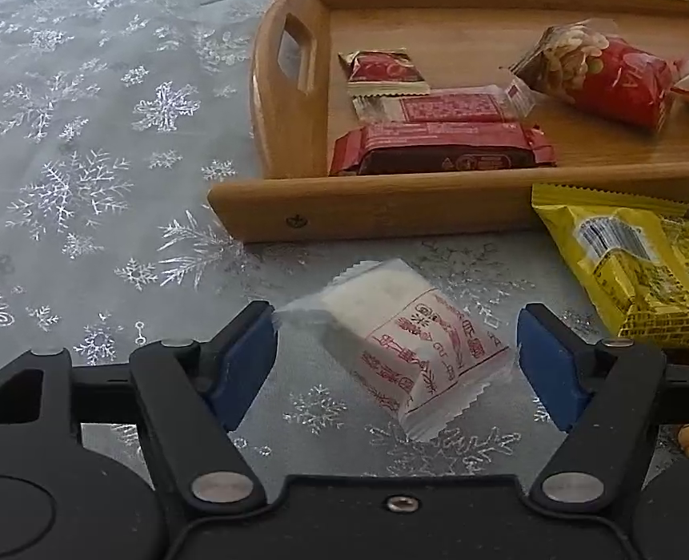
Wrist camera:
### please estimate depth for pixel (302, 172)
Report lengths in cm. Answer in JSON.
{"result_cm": 23.2}

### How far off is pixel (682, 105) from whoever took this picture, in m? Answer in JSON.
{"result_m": 0.275}

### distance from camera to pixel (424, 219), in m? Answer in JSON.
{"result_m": 0.215}

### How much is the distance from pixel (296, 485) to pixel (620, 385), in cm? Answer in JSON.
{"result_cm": 5.1}

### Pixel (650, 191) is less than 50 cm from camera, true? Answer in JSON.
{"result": true}

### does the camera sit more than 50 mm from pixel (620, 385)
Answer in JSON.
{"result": true}

